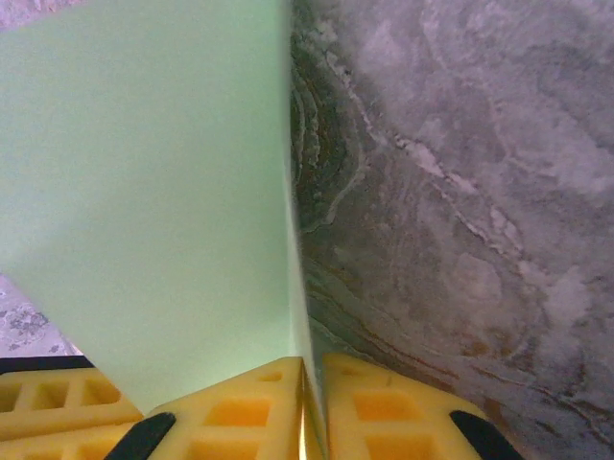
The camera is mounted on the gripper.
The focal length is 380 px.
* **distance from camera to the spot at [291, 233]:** 100 mm
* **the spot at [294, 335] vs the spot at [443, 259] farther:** The spot at [294, 335]
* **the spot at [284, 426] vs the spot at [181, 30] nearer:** The spot at [284, 426]
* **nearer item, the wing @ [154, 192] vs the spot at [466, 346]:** The spot at [466, 346]
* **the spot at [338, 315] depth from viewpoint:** 97 mm
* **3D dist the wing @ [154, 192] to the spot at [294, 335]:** 56 mm
